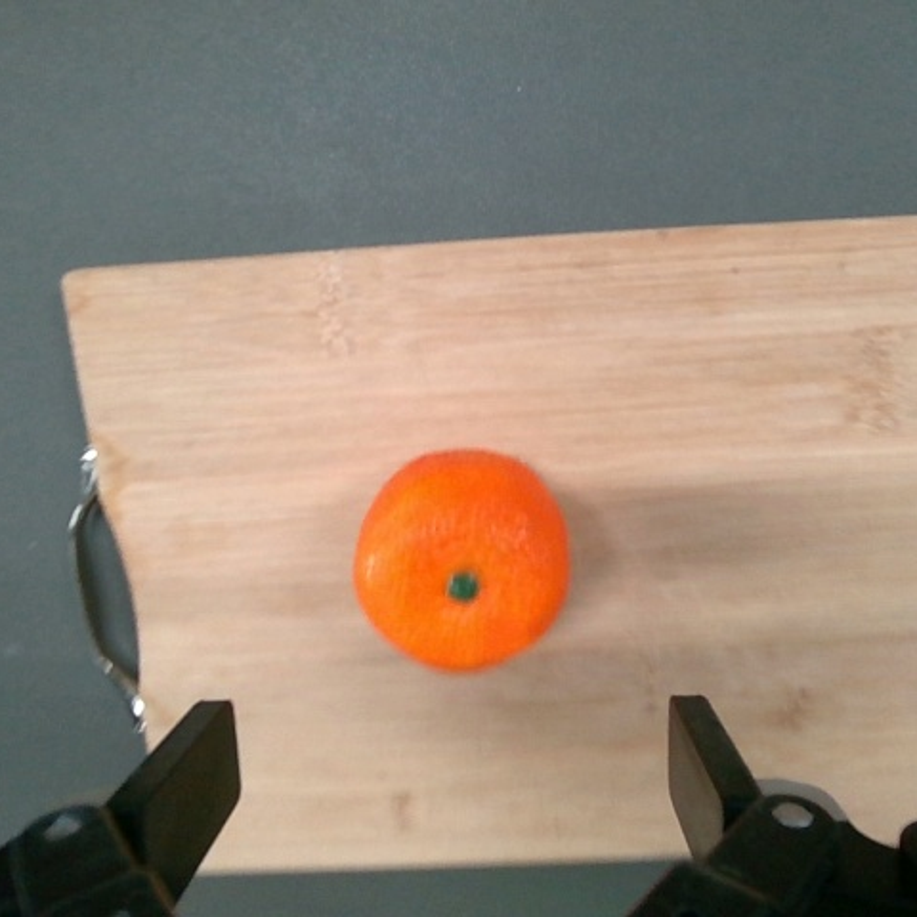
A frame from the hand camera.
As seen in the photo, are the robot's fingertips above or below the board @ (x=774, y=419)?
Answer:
below
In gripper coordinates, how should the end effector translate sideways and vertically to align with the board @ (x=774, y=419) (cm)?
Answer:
10.4cm right, 7.0cm up
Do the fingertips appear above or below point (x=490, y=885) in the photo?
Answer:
above
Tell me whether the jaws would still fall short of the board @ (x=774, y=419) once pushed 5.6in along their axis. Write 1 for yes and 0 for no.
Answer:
0
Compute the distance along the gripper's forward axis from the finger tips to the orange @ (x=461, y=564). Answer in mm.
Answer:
53mm
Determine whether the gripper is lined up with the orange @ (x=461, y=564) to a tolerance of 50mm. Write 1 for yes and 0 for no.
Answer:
1
